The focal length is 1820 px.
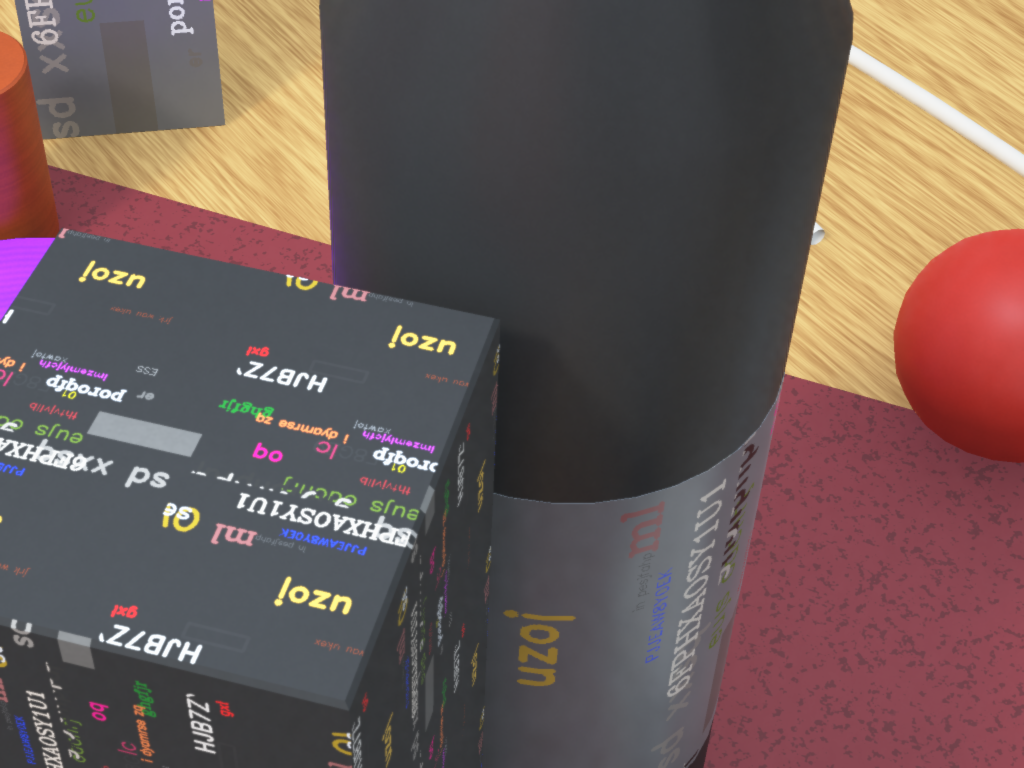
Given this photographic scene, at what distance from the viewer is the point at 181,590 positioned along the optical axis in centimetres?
24.4

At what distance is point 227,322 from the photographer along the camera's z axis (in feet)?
0.92

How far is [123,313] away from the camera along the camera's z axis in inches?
11.05

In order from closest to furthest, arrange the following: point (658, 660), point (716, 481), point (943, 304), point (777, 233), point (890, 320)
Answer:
1. point (777, 233)
2. point (716, 481)
3. point (658, 660)
4. point (943, 304)
5. point (890, 320)

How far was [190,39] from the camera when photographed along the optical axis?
61.7 centimetres

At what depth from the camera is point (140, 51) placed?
2.025ft

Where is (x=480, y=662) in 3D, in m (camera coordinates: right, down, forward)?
(-0.006, 0.052, 0.343)

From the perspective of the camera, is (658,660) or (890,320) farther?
(890,320)

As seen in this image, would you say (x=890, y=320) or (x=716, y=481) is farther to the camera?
(x=890, y=320)

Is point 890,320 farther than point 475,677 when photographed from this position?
Yes

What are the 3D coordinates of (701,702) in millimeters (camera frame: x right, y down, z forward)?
(42, 71, 403)

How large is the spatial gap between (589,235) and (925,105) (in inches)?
16.32

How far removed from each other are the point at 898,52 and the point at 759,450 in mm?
383

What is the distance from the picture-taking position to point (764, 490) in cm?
53.4

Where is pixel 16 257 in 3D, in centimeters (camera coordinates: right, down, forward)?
(-15.5, -4.0, 56.9)

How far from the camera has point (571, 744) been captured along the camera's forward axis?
383mm

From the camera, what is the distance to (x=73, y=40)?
610mm

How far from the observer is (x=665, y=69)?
0.875ft

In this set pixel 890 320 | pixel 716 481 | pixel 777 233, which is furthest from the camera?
pixel 890 320

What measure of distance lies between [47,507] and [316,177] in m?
0.39

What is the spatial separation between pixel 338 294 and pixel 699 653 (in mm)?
137

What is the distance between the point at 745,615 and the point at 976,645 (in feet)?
0.21

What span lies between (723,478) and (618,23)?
0.346 ft
